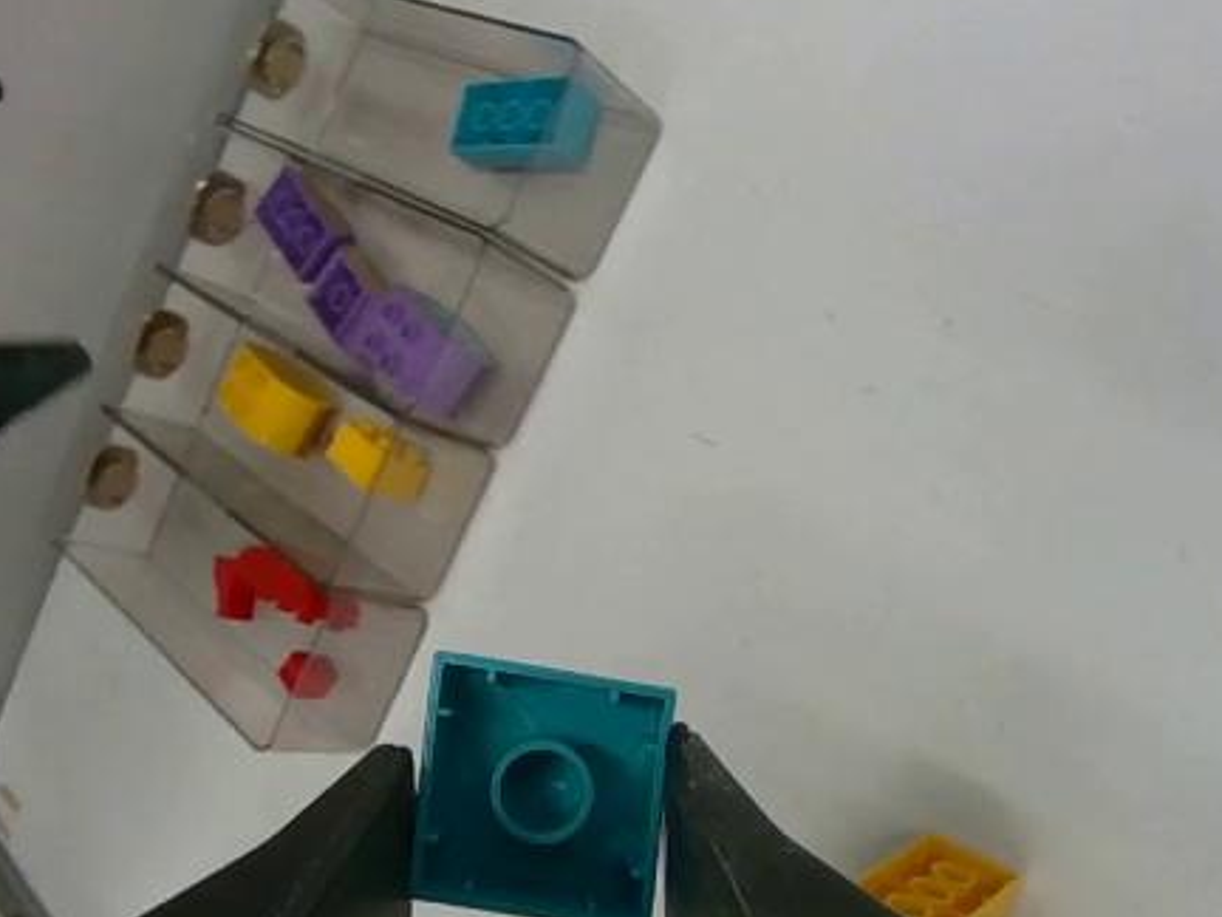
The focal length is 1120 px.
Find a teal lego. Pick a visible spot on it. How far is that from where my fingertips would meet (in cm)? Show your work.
Where the fingertips would meet: at (540, 761), depth ~ 14.9 cm
Teal lego: at (538, 813), depth ~ 14.4 cm
Ahead = object depth - fingertip depth = 14.4 - 14.9 = -0.5 cm
Right of the fingertips ~ 0.0 cm
Down from the fingertips ~ 0.6 cm
Distance = sqrt(ahead**2 + right**2 + down**2) = sqrt((-0.5)**2 + 0.0**2 + 0.6**2) = 0.8 cm
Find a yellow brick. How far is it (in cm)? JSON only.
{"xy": [275, 397], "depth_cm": 53.4}
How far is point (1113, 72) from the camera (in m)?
0.359
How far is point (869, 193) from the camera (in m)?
0.406
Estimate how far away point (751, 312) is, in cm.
42.9
